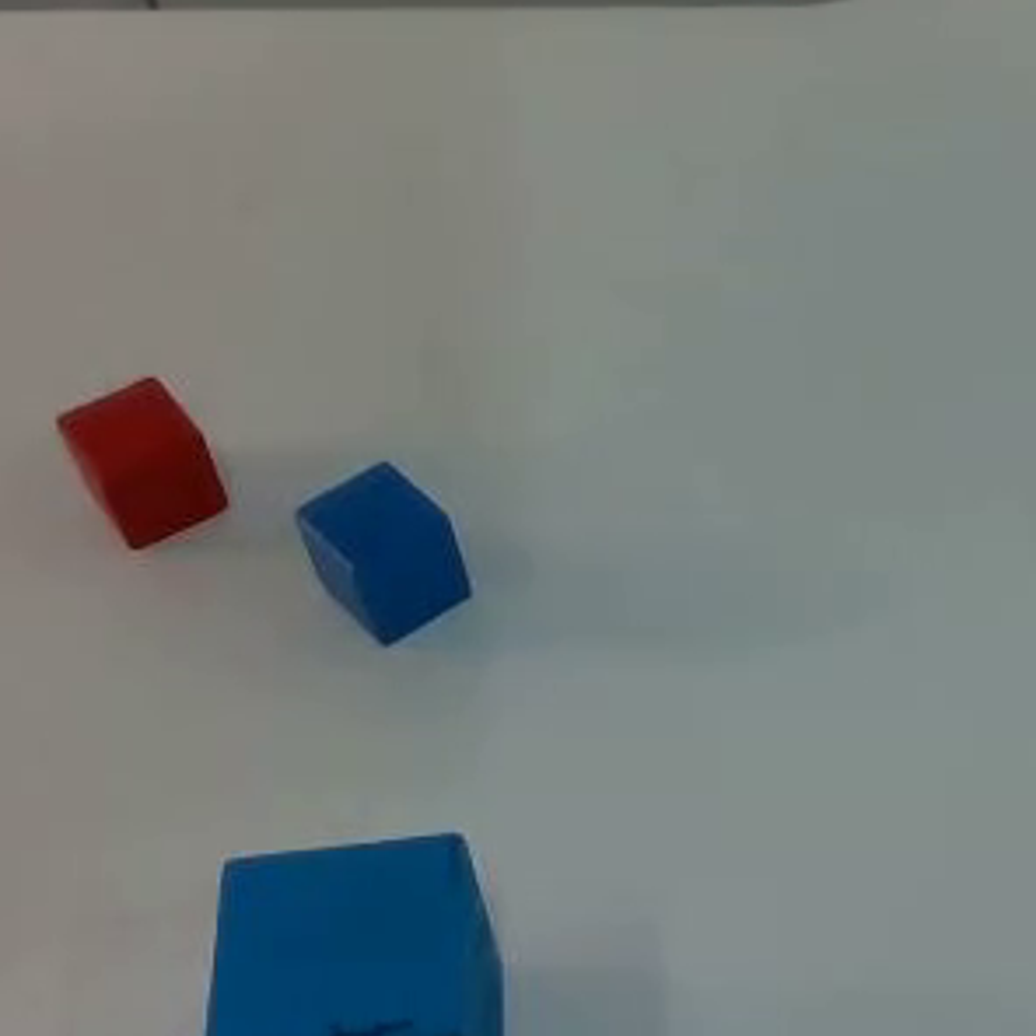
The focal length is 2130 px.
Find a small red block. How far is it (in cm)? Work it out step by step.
Pixel: (134, 446)
Endpoints: (111, 393), (179, 531)
Size in the image = sqrt((179 - 111)^2 + (531 - 393)^2) = 154 px
Actual size: about 3.9 cm
Depth = focal length * actual size / size in the image = 2130 * 3.9 / 154 = 53.9 cm
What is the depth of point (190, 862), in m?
0.498
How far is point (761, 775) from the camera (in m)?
0.504
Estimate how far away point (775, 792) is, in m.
0.501
